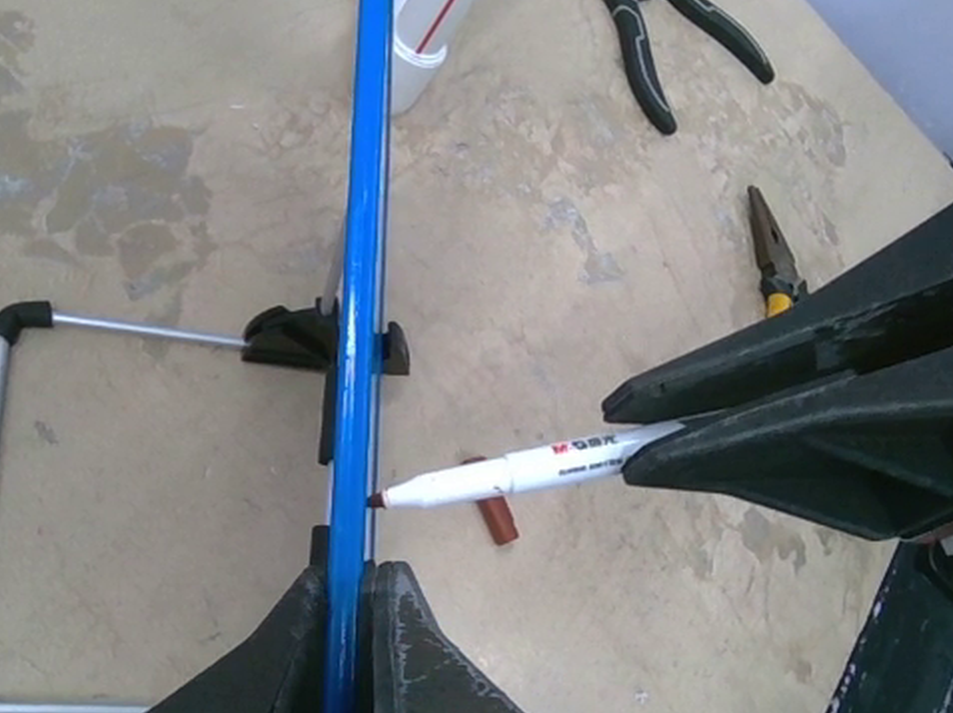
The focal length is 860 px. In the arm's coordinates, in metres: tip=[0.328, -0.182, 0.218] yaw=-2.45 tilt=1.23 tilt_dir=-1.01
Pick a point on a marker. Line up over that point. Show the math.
Marker: pixel (576, 460)
Going straight down, the gripper lands at: (185, 680)
Offset right in the picture ≈ 0.057 m
Offset up in the picture ≈ 0.034 m
Picture right, in the arm's axes = (cos(yaw), sin(yaw)) = (cos(-2.45), sin(-2.45)) = (-0.770, -0.638)
Picture up, in the arm's axes = (-sin(yaw), cos(yaw)) = (0.638, -0.770)
Move = offset right × picture right + offset up × picture up = 0.057 × (-0.770, -0.638) + 0.034 × (0.638, -0.770) = (-0.022, -0.063) m
Goal = tip + move = (0.328, -0.182) + (-0.022, -0.063) = (0.306, -0.245) m
Distance to move = √((-0.022)² + (-0.063)²) = 0.067 m
Already lined up (within 0.02 m)? 0.067 ≥ 0.02, so no
